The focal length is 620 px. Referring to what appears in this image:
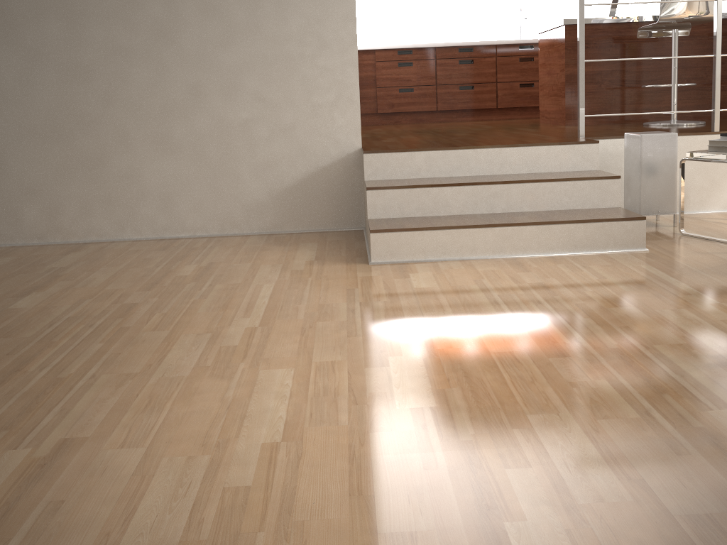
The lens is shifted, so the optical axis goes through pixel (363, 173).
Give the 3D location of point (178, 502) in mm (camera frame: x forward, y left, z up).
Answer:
(1114, 331, -591)

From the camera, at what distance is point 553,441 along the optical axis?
126cm

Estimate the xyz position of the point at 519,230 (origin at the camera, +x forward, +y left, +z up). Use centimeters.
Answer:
(269, -67, -25)

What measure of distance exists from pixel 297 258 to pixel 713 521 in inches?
80.1

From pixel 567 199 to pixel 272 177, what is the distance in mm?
1528

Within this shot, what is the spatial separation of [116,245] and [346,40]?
1.63m

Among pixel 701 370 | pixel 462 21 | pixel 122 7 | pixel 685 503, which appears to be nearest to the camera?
pixel 685 503

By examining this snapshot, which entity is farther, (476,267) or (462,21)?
(462,21)

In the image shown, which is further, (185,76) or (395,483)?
(185,76)

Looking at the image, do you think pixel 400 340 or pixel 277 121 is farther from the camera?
pixel 277 121

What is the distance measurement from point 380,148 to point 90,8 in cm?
169

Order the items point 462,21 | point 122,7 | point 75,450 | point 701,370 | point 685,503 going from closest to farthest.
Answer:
point 685,503 → point 75,450 → point 701,370 → point 122,7 → point 462,21

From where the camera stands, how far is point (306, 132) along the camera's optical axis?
3.36 metres

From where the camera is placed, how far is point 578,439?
1.26 metres

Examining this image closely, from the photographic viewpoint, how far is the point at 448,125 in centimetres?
566

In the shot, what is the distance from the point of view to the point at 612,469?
3.80 feet

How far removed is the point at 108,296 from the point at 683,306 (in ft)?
6.69

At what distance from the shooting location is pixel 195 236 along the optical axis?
3.40m

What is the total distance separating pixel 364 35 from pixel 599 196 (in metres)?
4.37

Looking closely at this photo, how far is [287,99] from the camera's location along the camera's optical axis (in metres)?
3.34

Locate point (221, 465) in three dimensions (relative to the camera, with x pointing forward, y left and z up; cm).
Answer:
(122, 28, -58)

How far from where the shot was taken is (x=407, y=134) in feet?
14.6

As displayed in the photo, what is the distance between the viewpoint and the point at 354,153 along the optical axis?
3.38 meters
